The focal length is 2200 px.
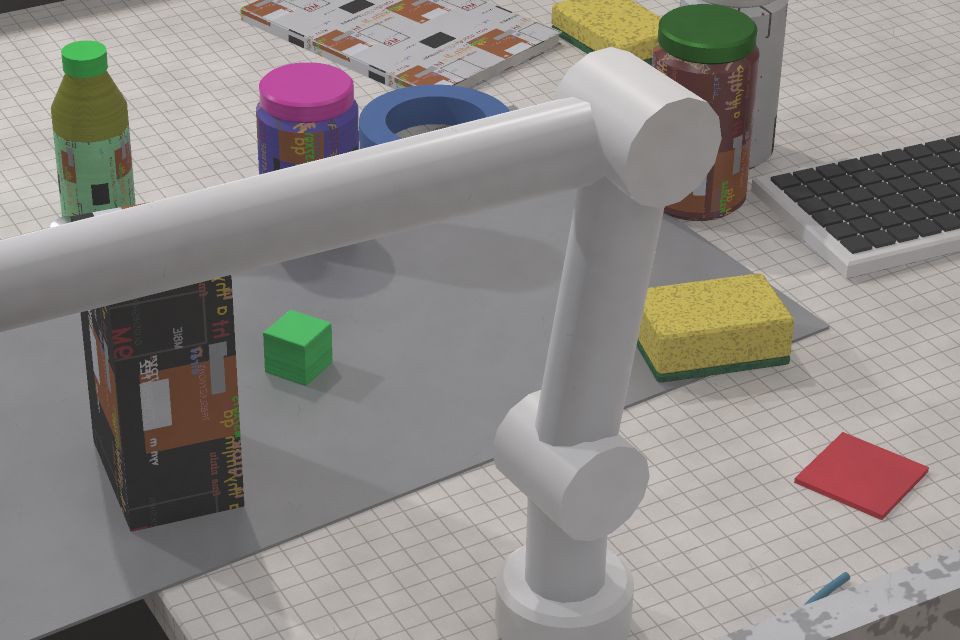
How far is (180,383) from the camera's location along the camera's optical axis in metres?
1.228

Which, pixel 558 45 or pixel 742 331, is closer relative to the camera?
pixel 742 331

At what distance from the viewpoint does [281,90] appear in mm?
1480

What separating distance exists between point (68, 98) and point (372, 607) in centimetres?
45.6

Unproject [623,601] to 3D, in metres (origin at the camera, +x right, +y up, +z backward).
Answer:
(0.077, -0.151, -1.179)

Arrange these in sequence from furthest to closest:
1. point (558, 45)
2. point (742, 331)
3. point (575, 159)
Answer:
1. point (558, 45)
2. point (742, 331)
3. point (575, 159)

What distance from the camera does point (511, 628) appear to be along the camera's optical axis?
1.182 m

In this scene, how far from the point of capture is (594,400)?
1.107 metres

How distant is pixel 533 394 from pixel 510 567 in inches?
4.17

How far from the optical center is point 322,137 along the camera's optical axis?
1477 mm

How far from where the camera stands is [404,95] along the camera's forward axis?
1677 millimetres

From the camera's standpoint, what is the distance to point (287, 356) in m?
1.389

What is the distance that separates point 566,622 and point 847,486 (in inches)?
9.33

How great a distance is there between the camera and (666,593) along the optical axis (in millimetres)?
1235

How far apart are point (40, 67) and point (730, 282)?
636 millimetres

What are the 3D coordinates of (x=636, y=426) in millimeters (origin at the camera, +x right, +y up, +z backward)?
(97, -66, -1368)

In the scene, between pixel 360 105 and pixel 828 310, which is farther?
pixel 360 105

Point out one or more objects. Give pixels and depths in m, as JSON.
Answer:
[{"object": "sponge", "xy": [714, 328], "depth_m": 1.392}]
